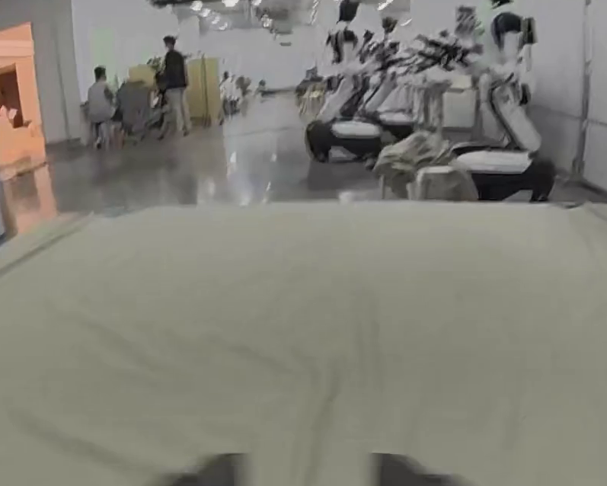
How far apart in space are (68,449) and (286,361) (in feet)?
0.851

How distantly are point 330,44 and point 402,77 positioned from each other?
1.439 m

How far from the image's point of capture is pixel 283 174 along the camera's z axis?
3880mm

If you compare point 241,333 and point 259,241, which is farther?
point 259,241

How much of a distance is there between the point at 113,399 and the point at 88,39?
7.844 meters

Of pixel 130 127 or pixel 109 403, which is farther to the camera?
pixel 130 127

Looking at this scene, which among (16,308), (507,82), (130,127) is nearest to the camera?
(16,308)

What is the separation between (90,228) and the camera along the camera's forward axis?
102.0 centimetres

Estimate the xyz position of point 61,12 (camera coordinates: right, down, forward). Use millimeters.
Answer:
(-3955, -3855, 5798)

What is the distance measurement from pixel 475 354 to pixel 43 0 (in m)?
8.082

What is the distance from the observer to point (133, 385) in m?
0.446

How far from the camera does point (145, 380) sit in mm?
456

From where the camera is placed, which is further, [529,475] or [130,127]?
[130,127]

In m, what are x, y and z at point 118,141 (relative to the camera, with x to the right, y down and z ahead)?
(-2.958, -1.663, 6.454)

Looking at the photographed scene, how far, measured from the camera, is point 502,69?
7.451 ft

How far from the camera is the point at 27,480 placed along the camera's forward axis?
306mm

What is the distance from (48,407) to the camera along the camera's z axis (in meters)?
0.405

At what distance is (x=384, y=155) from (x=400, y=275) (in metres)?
1.145

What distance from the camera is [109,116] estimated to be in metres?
6.049

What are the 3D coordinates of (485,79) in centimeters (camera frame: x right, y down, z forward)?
(116.0, -106.5, 251.4)

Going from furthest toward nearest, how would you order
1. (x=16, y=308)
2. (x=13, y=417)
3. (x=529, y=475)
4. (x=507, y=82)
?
(x=507, y=82), (x=16, y=308), (x=13, y=417), (x=529, y=475)

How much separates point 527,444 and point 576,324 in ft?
0.879

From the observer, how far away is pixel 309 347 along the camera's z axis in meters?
0.513
